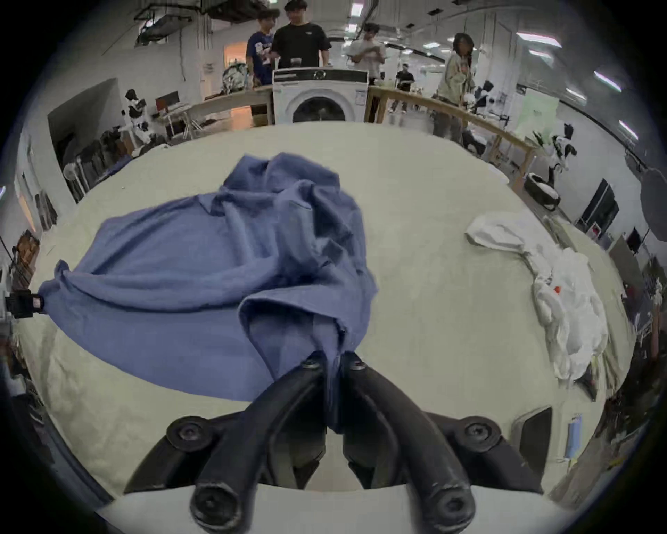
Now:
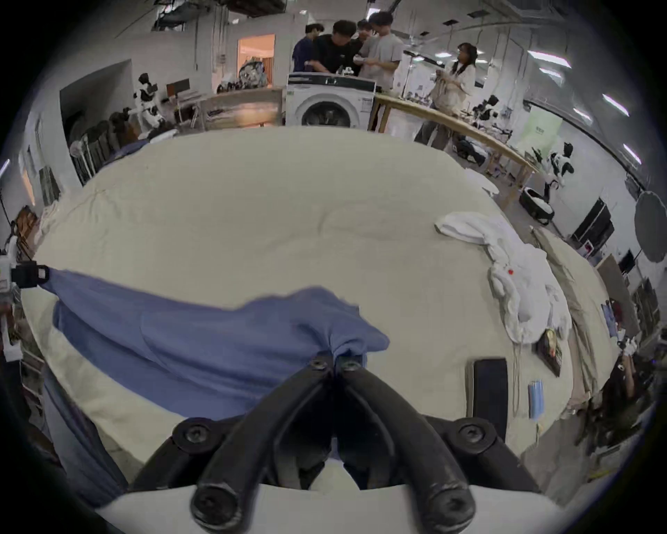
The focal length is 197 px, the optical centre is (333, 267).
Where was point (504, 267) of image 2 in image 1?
[549, 283]
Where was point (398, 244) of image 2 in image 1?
[425, 267]
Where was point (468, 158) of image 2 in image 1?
[468, 147]
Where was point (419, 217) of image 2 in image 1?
[444, 224]
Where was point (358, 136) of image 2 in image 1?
[355, 129]
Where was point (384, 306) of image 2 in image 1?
[412, 372]
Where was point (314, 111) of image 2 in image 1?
[305, 111]
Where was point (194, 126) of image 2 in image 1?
[185, 138]
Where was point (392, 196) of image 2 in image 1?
[407, 197]
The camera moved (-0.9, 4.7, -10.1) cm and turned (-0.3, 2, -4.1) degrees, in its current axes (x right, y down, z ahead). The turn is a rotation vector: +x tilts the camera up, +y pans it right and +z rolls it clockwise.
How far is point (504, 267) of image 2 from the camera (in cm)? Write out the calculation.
Same point in image 1: (549, 283)
Lens distortion: too large to triangulate
Depth by eye ≈ 29.9 cm
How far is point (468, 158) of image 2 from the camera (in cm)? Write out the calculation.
Same point in image 1: (468, 147)
Lens distortion: too large to triangulate
Depth by eye ≈ 285.9 cm
